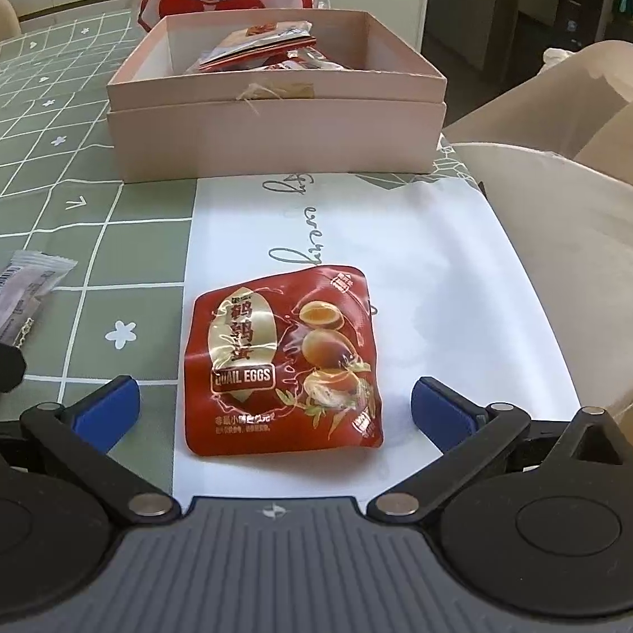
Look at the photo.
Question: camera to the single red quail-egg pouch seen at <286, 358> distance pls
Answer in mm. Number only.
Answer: 146

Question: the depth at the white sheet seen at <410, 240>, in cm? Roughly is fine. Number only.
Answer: 21

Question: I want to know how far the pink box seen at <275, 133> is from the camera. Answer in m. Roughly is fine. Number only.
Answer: 0.23

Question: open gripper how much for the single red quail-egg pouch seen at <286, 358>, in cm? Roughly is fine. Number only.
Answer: 7

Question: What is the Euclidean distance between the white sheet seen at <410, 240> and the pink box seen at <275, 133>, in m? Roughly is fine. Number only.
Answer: 0.10

